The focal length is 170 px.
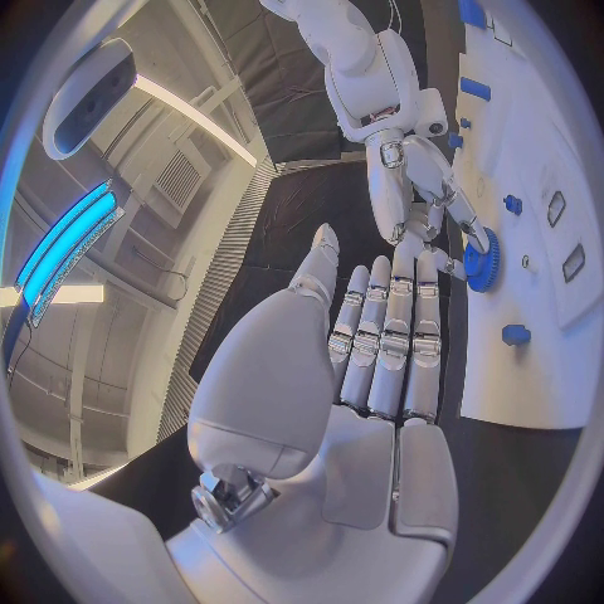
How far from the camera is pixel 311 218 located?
3.424 feet

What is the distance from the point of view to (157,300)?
160.4 cm

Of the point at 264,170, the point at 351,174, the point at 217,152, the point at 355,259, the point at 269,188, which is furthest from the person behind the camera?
the point at 217,152

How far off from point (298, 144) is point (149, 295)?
201.0 cm

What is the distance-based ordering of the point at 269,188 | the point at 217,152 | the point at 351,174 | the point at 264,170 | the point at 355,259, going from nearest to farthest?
1. the point at 355,259
2. the point at 351,174
3. the point at 269,188
4. the point at 264,170
5. the point at 217,152

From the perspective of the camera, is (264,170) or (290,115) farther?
(264,170)

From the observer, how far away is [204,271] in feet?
5.040

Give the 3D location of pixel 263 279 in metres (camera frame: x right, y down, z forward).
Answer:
(-0.257, -0.117, 1.081)

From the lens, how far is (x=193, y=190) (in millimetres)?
1759

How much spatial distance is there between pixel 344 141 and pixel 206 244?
1.546m

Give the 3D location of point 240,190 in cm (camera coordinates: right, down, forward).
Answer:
(-70.5, -101.1, 170.4)

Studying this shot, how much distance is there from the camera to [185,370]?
50.67 inches

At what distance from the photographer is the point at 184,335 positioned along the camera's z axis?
1422mm

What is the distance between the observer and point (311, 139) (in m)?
1.052

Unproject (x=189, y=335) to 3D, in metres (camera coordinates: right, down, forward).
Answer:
(-1.071, 0.246, 1.389)

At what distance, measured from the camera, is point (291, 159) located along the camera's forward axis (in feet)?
4.058

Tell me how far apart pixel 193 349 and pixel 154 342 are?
0.939 m

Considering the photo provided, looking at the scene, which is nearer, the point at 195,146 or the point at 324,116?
the point at 324,116

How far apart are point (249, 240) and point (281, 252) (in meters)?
0.355

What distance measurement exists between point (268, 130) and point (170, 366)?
1.972 m

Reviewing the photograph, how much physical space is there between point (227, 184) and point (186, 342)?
1.609 meters

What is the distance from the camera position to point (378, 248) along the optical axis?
80.4 cm

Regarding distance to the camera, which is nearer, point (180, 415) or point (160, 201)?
point (180, 415)
